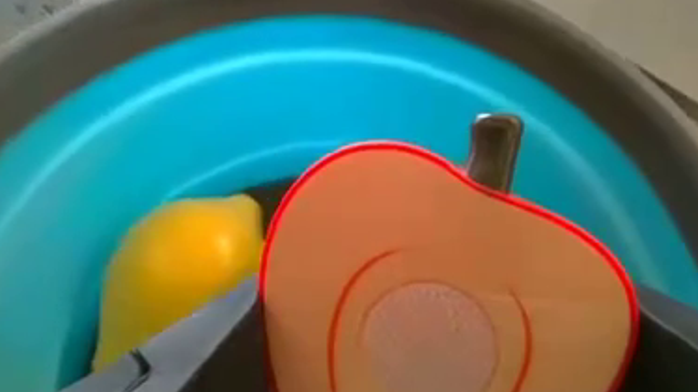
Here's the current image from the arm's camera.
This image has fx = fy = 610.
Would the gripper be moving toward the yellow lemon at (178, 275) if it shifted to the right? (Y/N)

N

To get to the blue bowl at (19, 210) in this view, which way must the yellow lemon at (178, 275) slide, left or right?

Left

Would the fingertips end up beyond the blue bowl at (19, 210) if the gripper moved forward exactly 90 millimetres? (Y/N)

Y

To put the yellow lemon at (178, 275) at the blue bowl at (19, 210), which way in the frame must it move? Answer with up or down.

Up

